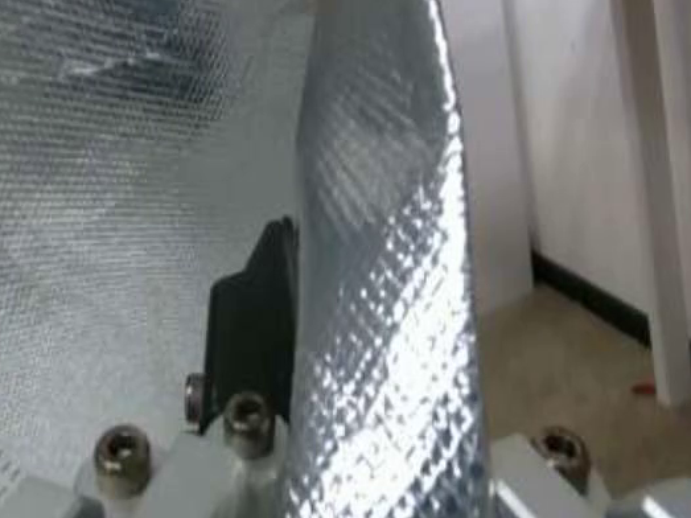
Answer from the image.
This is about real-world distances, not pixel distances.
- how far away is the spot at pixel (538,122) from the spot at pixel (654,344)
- Roughly 0.5 meters
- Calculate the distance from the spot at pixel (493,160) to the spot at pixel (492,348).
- Roughly 0.3 meters
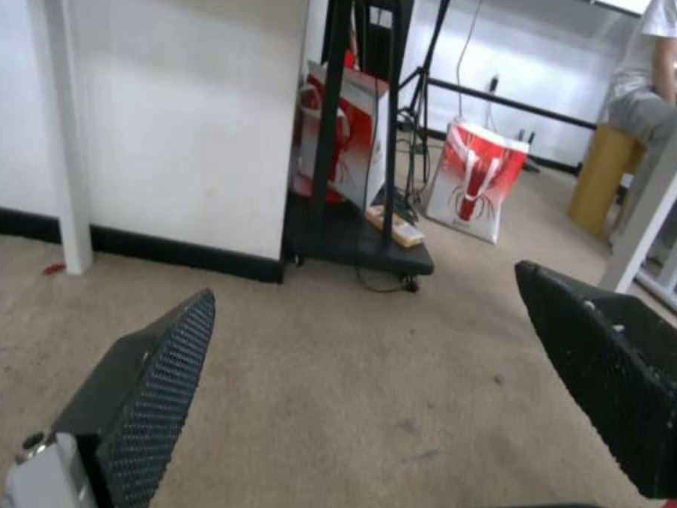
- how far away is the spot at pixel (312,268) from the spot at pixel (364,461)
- Roughly 0.5 meters
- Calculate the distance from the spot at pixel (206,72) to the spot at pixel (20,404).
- Roughly 0.5 meters
